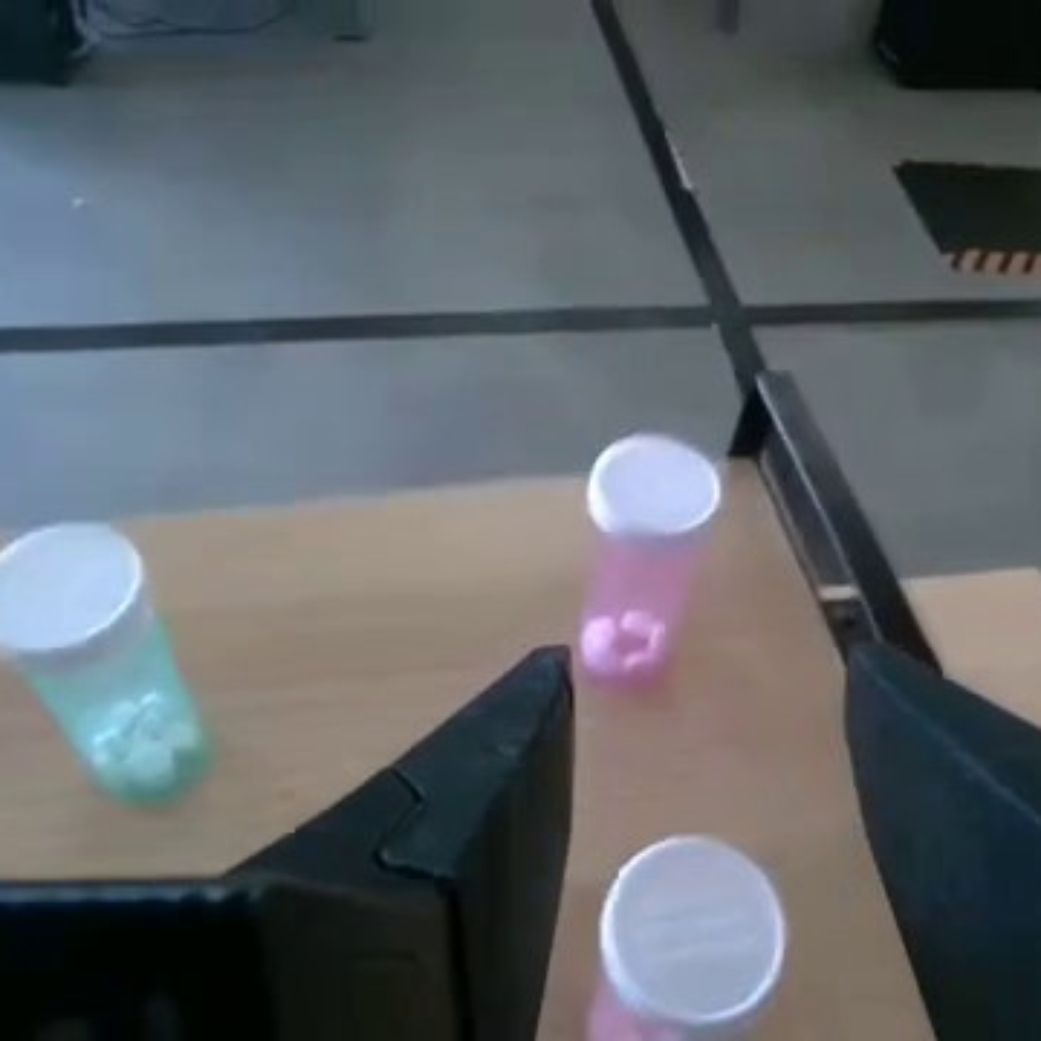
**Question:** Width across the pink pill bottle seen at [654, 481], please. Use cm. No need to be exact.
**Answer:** 2 cm

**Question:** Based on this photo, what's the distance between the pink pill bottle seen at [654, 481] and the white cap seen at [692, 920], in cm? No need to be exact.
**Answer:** 9 cm

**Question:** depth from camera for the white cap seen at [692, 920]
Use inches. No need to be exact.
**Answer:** 5 in

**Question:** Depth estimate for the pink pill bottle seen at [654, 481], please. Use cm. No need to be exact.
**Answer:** 19 cm

